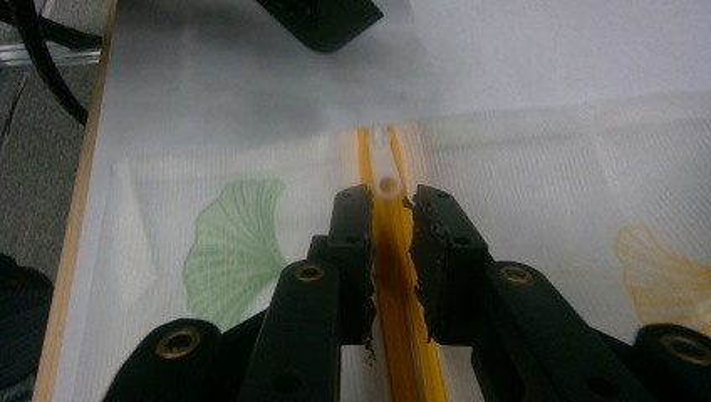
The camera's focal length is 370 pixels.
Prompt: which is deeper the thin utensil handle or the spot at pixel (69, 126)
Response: not found

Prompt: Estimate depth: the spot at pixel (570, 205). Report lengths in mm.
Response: ~121 mm

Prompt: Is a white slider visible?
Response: yes

